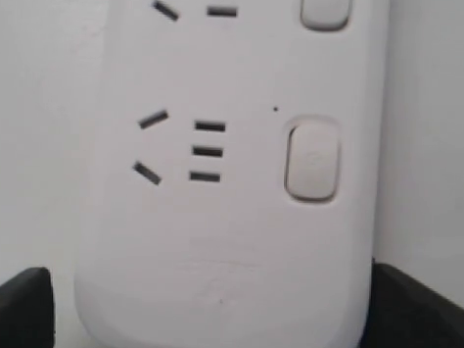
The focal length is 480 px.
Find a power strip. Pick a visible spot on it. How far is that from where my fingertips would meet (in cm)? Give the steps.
Where the fingertips would meet: pixel (209, 319), depth ≈ 12.0 cm
Power strip: pixel (227, 249), depth ≈ 11.0 cm
Forward = object depth − fingertip depth = 11.0 − 12.0 = -1.0 cm
Right of the fingertips ≈ 0.4 cm
Down from the fingertips ≈ -1.9 cm
Straight-line distance = √(forward² + right² + down²) = √((-1.0)² + 0.4² + (-1.9)²) = 2.2 cm
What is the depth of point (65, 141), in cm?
14.7
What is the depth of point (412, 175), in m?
0.14
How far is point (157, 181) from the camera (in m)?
0.11
